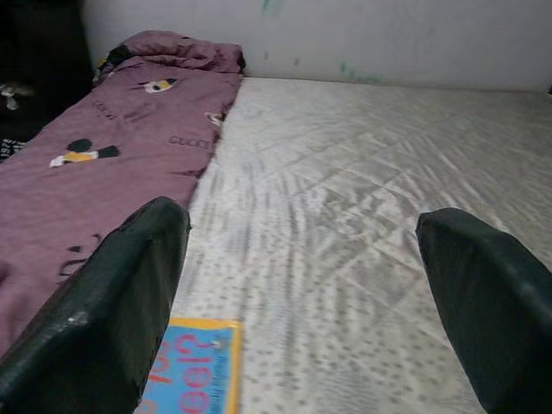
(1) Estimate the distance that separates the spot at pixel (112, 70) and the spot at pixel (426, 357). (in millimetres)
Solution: 1327 mm
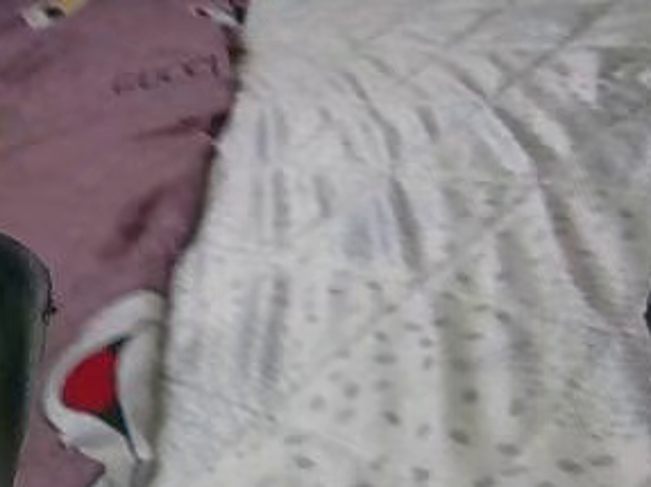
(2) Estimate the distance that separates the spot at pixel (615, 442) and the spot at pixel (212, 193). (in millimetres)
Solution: 340 mm
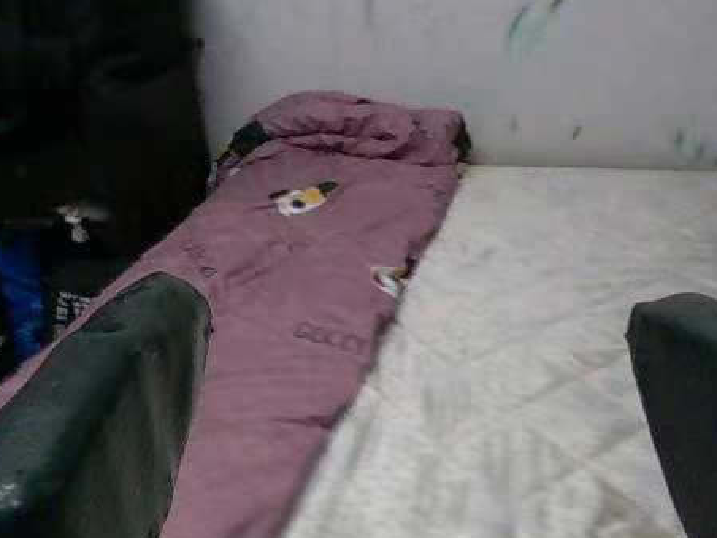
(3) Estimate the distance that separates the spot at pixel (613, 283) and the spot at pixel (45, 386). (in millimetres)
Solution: 891 mm
